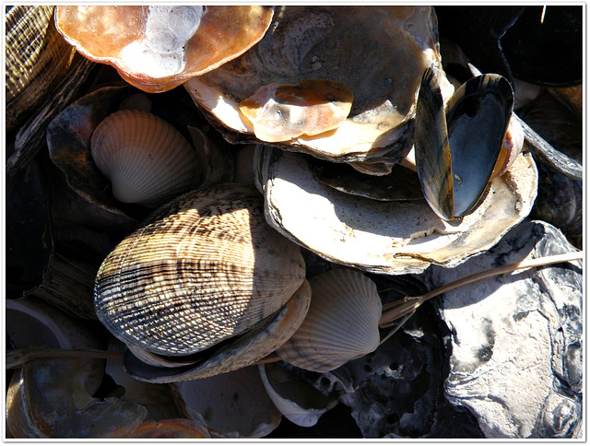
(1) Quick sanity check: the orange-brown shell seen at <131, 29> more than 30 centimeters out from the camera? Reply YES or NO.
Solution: NO
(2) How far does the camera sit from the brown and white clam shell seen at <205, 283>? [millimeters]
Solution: 173 millimeters.
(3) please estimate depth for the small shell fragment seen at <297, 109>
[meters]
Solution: Somewhere near 0.18 meters.
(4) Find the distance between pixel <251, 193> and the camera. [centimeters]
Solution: Somewhere near 19 centimeters.
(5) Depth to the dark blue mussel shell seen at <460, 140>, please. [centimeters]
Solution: 17 centimeters, roughly.
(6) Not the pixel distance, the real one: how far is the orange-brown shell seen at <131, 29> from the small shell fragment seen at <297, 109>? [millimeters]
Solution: roughly 40 millimeters
